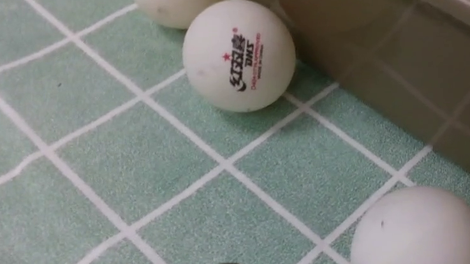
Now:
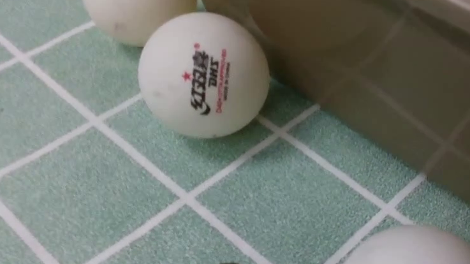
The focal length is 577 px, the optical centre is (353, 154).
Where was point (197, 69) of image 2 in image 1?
[235, 50]
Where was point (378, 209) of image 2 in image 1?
[390, 176]
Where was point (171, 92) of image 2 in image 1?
[213, 71]
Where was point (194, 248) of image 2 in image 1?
[233, 206]
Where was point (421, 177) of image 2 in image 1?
[428, 148]
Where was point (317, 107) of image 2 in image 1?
[336, 85]
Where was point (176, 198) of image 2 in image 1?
[217, 164]
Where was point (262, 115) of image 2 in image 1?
[288, 91]
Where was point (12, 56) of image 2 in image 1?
[64, 36]
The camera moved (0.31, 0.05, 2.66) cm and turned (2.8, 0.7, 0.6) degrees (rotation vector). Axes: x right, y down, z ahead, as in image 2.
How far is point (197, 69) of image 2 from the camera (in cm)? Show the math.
In image 1: (235, 50)
Lens distortion: small
Corrected for the turn = (235, 50) rotated by (-2.8, -0.7, -0.6) degrees = (228, 80)
Disparity in x = 228 - 197 = 31 px
Pixels from centre = 228 - 353 = -125 px
Depth = (focal length * move right - pixels from centre * move ahead) / disparity = (577 * 0.31 - (-125) * 2.66) / 31 = (178.87 - (-332.5)) / 31 = 511.37 / 31 = 16.5 cm
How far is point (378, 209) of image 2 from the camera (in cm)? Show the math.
In image 1: (390, 176)
Lens distortion: small
Corrected for the turn = (390, 176) rotated by (-2.8, -0.7, -0.6) degrees = (383, 204)
Disparity in x = 383 - 378 = 5 px, too small to triangulate
Estimated depth ~ 18.1 cm
